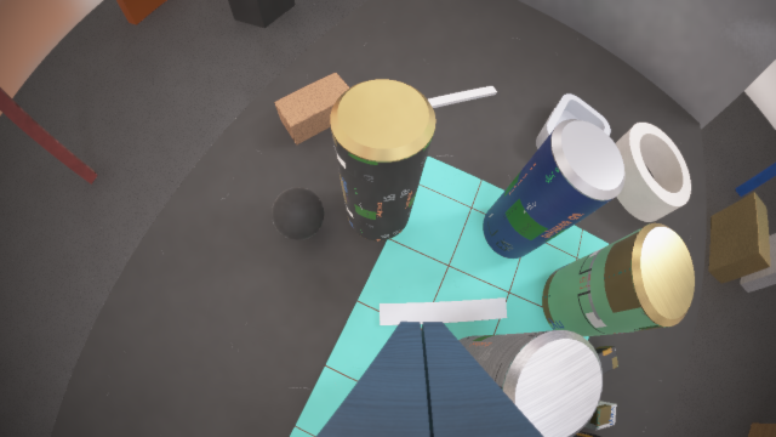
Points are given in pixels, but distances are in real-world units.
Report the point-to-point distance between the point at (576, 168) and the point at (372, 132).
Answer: Approx. 106 millimeters.
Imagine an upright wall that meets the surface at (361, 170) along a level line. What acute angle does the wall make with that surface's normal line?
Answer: Approx. 90°.
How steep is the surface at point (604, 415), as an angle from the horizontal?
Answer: Approx. 1°.
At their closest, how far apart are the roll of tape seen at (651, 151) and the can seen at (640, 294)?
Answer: Approx. 105 millimeters.
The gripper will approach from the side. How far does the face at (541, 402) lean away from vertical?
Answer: Approx. 90°.
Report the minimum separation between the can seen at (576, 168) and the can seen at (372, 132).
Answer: Approx. 65 millimeters.
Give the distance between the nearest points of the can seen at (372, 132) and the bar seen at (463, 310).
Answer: Approx. 51 millimeters.
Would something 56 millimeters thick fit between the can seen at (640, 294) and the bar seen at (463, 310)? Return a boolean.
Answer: False
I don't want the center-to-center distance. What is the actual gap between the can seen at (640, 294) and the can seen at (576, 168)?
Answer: Approx. 29 millimeters.
